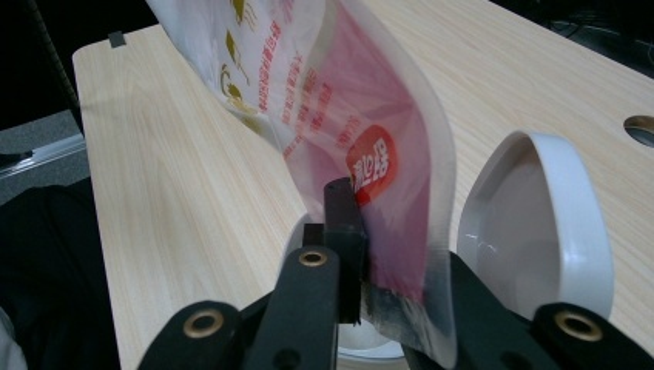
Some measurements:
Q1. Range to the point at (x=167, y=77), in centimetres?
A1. It's 44.4 centimetres away.

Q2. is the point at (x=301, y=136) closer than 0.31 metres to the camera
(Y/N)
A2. Y

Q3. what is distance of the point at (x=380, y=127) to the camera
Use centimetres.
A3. It's about 8.4 centimetres away.

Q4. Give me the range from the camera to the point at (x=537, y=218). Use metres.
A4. Looks like 0.105 metres.

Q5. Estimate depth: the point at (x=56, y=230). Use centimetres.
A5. The depth is 39.0 centimetres.

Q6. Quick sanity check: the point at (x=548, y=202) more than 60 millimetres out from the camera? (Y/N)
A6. Y

